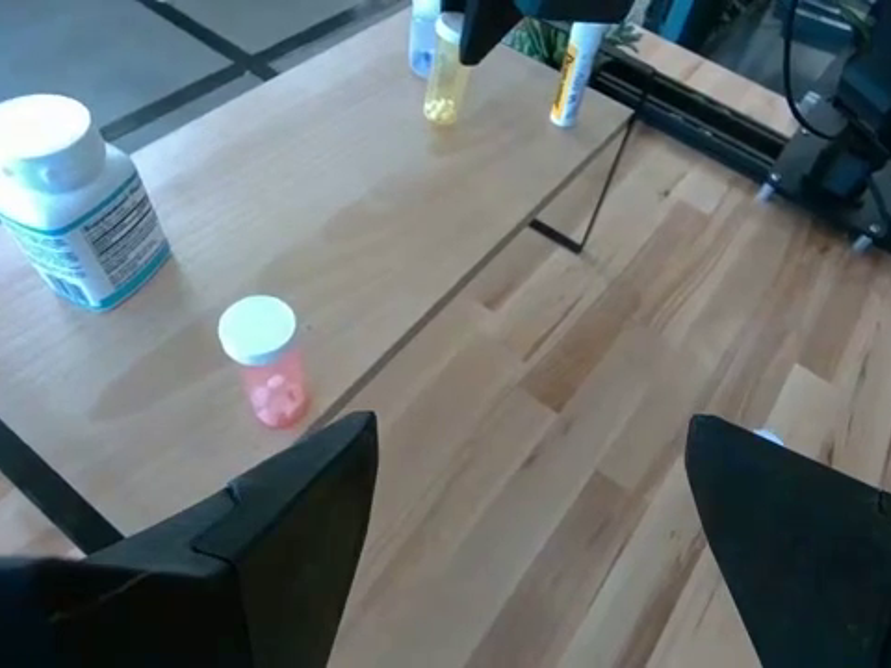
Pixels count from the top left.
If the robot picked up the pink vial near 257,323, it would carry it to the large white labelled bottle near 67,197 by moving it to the left in the frame.
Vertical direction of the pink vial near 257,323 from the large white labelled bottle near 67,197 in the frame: down
